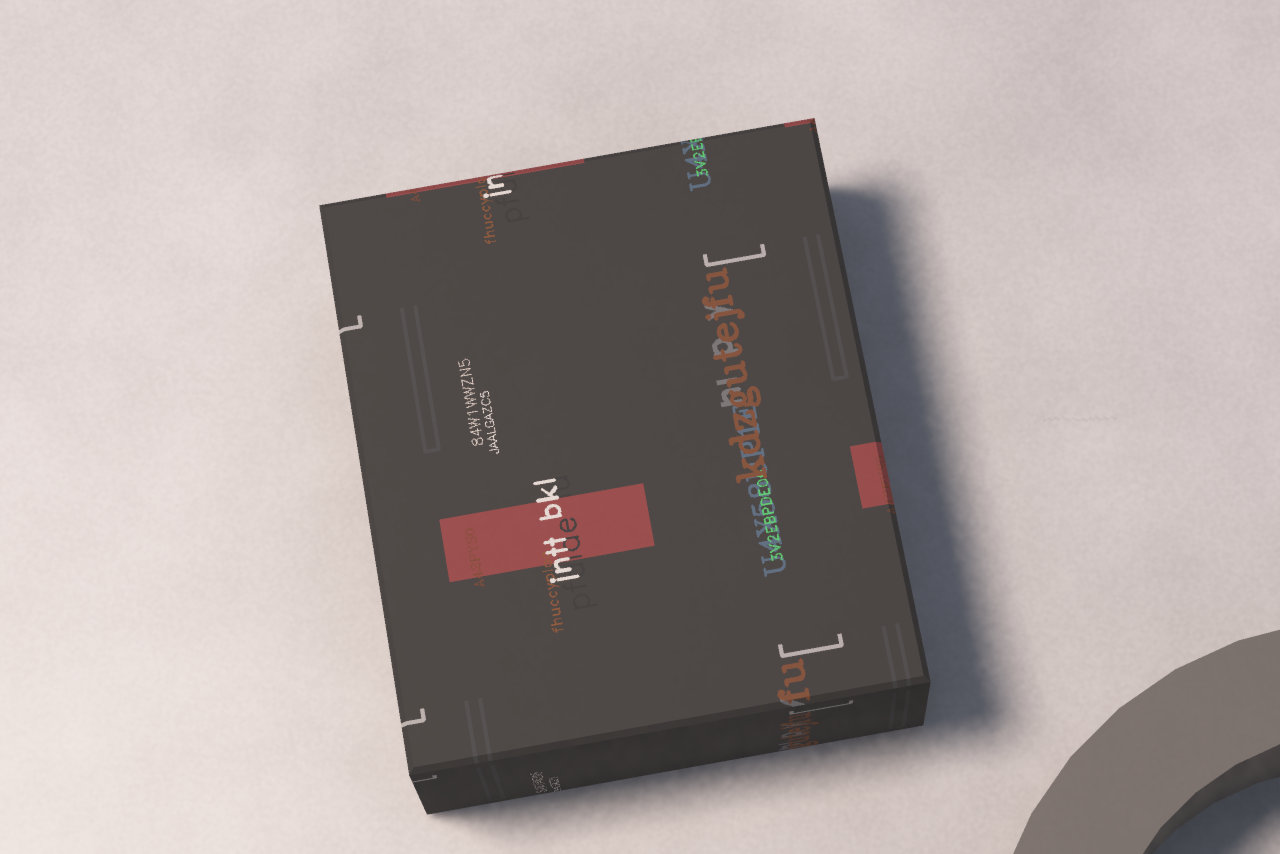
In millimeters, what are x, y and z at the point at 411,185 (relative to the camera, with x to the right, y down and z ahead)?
(-33, -35, 525)

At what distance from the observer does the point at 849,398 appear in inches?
19.08

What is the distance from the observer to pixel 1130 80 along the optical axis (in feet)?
1.726

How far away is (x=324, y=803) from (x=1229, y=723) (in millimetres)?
124

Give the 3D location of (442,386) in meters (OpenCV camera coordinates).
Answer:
(-0.027, -0.005, 0.487)

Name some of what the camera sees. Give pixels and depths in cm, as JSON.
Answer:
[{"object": "box", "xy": [622, 467], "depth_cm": 48.3}]

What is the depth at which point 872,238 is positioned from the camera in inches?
20.47

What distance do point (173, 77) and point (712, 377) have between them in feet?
0.332

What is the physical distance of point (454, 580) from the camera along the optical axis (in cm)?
47.9

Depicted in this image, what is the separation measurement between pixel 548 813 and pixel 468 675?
31 mm

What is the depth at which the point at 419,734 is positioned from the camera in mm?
473

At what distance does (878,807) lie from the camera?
0.494m

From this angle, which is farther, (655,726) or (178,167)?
(178,167)

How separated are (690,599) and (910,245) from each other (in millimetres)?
72

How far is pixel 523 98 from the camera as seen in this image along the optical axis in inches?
20.81

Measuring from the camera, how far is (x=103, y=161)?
0.528 metres

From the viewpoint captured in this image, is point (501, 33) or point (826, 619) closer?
point (826, 619)
